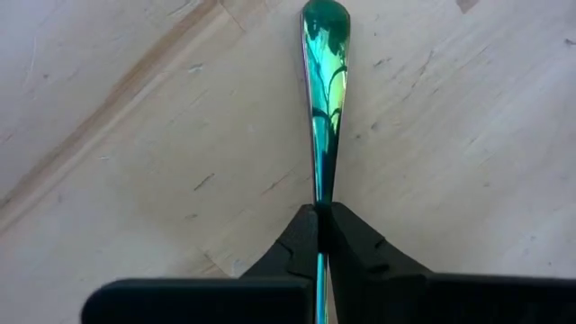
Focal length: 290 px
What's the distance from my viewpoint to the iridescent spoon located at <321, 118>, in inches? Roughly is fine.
It's about 4 in away.

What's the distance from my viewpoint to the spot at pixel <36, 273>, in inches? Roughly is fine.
It's about 4 in away.

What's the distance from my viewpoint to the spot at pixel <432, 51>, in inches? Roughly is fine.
It's about 4 in away.

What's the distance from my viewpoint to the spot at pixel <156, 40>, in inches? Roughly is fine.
It's about 4 in away.

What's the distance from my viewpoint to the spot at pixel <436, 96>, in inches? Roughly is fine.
It's about 4 in away.

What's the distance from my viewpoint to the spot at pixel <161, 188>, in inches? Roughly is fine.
It's about 4 in away.

